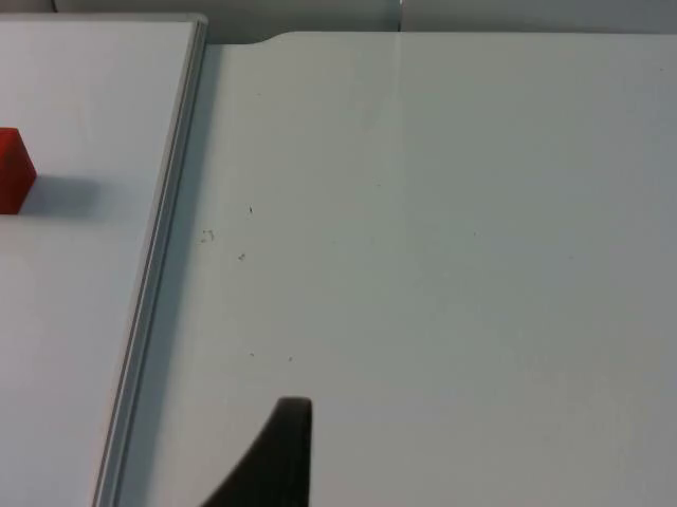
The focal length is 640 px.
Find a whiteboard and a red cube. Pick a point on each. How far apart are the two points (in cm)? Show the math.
Whiteboard: pixel (92, 89), depth: about 63.2 cm
Red cube: pixel (17, 171), depth: about 51.0 cm
Offset in the image plane: about 10.0 cm
Depth offset = 63.2 - 51.0 = 12.2 cm
Total distance = sqrt(offset in the image plane^2 + depth offset^2) = sqrt(10.0^2 + 12.2^2) = 15.8 cm
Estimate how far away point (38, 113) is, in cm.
60.7
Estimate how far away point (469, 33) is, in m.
0.725
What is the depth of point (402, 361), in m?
0.441
